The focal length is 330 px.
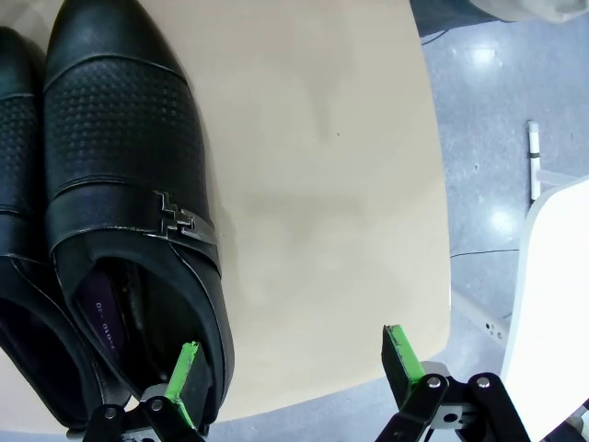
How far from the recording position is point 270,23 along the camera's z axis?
19.0 centimetres

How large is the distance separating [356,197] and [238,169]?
0.277 feet

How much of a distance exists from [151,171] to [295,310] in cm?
15.6

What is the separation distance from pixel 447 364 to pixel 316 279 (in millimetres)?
1614

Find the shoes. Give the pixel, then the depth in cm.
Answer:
(130, 184), 13.3 cm

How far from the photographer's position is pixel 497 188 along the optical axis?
4.151 feet

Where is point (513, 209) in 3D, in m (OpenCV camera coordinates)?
(1.017, -0.098, 1.311)

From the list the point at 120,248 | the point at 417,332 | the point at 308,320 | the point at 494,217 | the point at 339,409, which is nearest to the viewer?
the point at 120,248

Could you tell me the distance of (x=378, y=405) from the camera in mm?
1539

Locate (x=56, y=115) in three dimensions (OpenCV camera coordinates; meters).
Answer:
(-0.120, -0.058, 0.132)

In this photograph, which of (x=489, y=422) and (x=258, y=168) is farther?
(x=258, y=168)

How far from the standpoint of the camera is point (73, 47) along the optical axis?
0.13 m

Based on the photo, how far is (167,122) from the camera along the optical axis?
15.4 centimetres

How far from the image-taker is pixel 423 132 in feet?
0.75

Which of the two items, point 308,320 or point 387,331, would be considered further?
point 308,320

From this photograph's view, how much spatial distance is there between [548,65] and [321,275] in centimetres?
173.0

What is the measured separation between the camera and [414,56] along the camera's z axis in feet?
0.69

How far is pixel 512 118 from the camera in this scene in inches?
46.56
